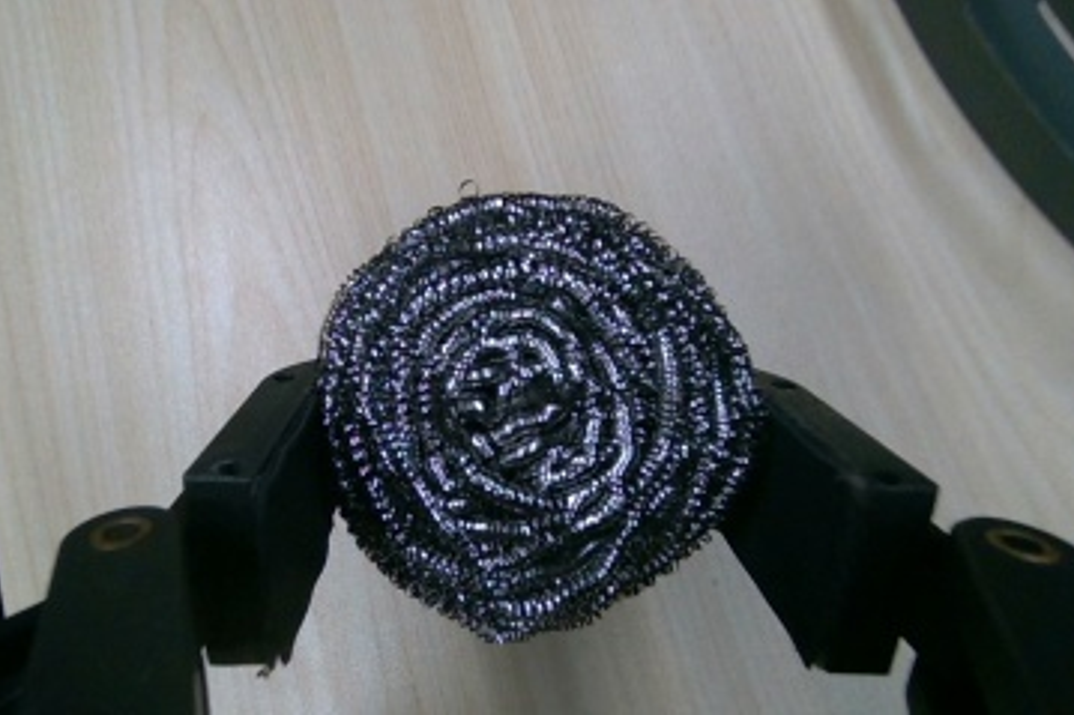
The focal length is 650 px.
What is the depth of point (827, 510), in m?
0.07
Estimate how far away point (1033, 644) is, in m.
0.05
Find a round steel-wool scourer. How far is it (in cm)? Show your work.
Pixel: (545, 411)
Edge pixels: (345, 516), (711, 293)
Size in pixels = √((711 − 345)² + (516 − 293)²) = 429 px
Physical size ≈ 4.6 cm
Distance = focal length × physical size ÷ size in pixels = 650 × 4.6 ÷ 429 = 7.0 cm
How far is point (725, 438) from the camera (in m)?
0.07
